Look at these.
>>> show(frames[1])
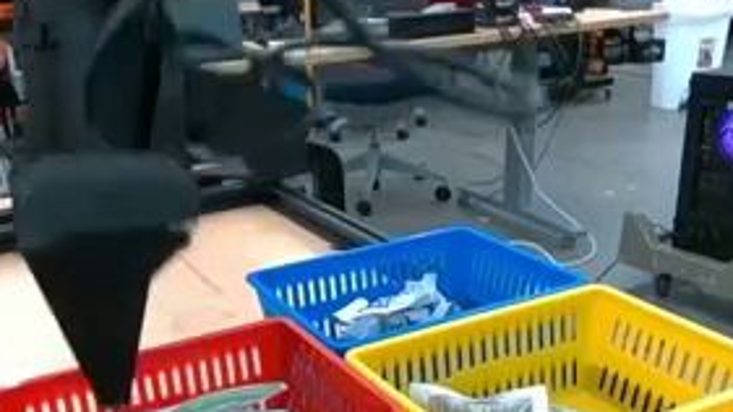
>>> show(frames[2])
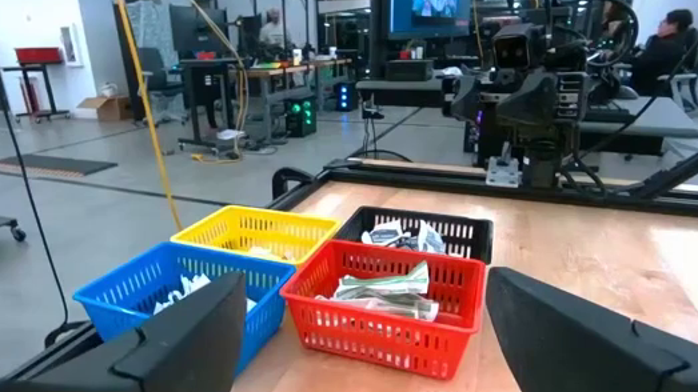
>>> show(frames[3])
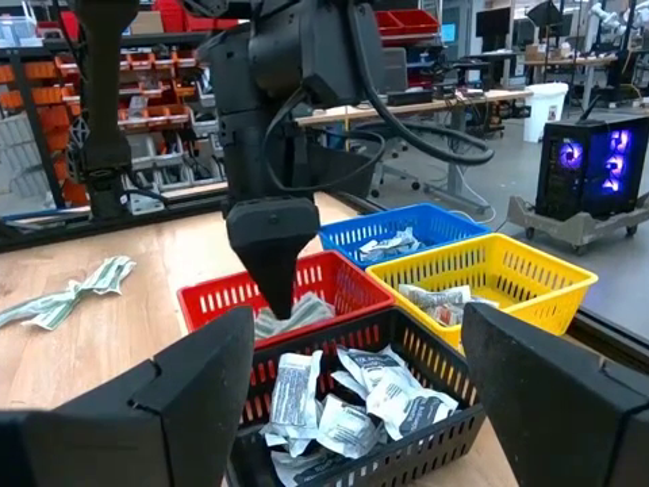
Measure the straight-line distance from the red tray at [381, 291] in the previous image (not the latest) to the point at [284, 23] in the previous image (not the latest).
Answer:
roughly 4.02 metres
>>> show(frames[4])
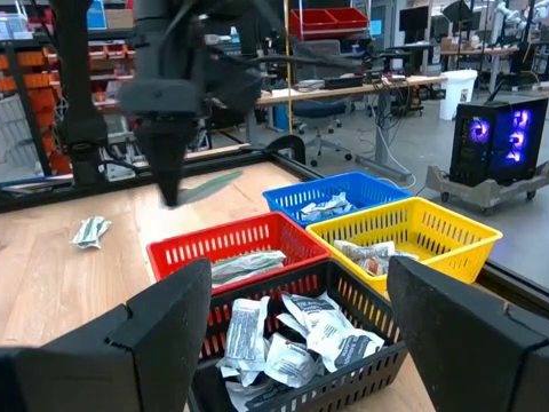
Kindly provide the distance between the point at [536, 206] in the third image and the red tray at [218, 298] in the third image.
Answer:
Roughly 2.44 metres in a straight line.
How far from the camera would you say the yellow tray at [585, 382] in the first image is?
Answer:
Somewhere near 0.45 metres.
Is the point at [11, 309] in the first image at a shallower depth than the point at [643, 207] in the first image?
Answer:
yes
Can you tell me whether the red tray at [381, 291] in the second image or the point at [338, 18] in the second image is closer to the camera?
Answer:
The red tray at [381, 291] in the second image.
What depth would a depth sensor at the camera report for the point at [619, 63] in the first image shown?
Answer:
5.43 metres, roughly.
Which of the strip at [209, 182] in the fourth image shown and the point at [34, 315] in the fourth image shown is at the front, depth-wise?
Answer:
That's the point at [34, 315] in the fourth image shown.
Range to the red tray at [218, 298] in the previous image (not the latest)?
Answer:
It's 0.38 metres away.
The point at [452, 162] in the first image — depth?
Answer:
I'd estimate 3.86 metres.
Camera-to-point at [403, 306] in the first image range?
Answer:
I'd say 0.45 metres.
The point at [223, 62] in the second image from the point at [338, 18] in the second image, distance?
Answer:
1.39 metres
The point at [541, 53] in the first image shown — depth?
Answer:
Around 3.19 metres.
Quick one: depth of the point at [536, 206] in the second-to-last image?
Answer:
About 2.45 metres from the camera.
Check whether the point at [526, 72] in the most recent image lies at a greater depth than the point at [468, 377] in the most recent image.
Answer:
yes
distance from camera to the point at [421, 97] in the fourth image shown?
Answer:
I'd estimate 5.19 metres.
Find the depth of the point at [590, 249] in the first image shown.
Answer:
I'd say 2.87 metres.
